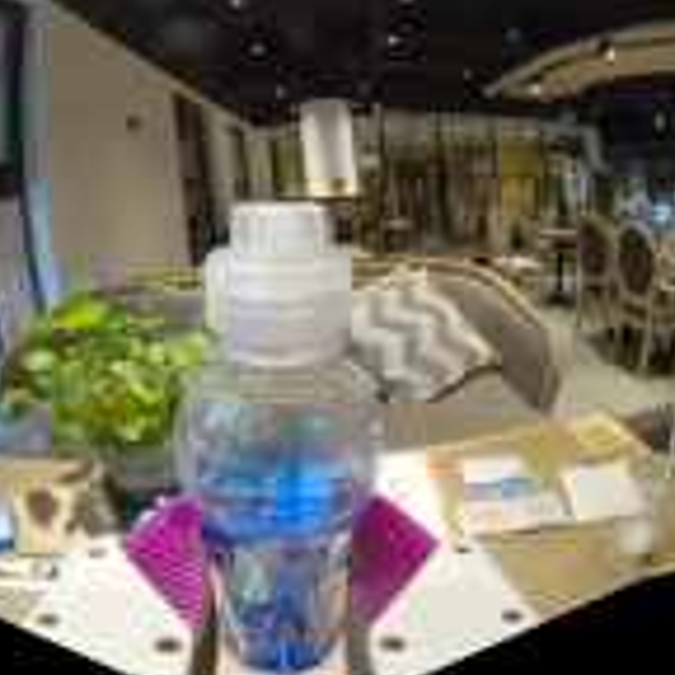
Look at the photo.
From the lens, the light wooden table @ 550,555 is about 0.4m away.
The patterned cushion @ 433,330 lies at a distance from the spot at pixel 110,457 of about 1.0m.
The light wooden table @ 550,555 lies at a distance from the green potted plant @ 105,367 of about 0.6m.
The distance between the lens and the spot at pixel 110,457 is 0.4m.
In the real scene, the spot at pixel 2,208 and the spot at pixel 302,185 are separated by 5.0m, point to point.
